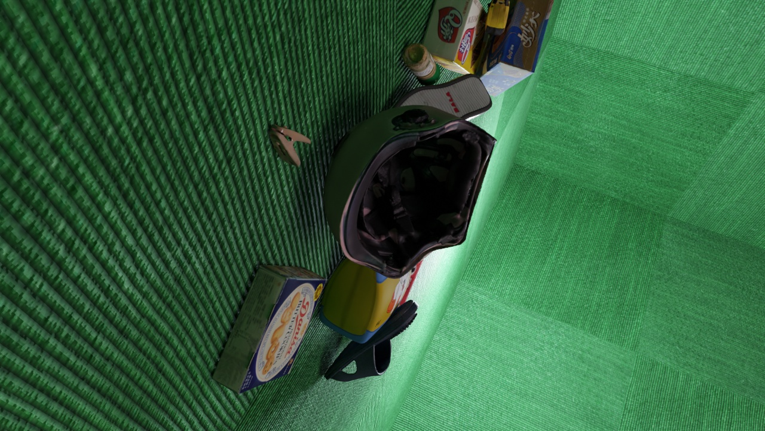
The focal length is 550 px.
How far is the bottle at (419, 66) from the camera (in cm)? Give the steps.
Opposite edges: (407, 45), (435, 83)
Physical size parallel to the image plane ≈ 7.3 cm
Apparent size = √((435 - 407)² + (83 - 45)²) = 47 px
Distance from the camera = focal length × physical size / apparent size = 550 × 7.3 / 47 = 85.4 cm
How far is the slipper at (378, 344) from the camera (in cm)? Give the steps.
Opposite edges: (324, 377), (417, 308)
Physical size parallel to the image plane ≈ 21.8 cm
Apparent size = √((417 - 324)² + (377 - 308)²) = 116 px
Distance from the camera = focal length × physical size / apparent size = 550 × 21.8 / 116 = 103.4 cm
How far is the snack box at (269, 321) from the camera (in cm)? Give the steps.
Opposite edges: (296, 267), (242, 392)
Physical size parallel to the image plane ≈ 17.2 cm
Apparent size = √((296 - 242)² + (392 - 267)²) = 136 px
Distance from the camera = focal length × physical size / apparent size = 550 × 17.2 / 136 = 69.6 cm
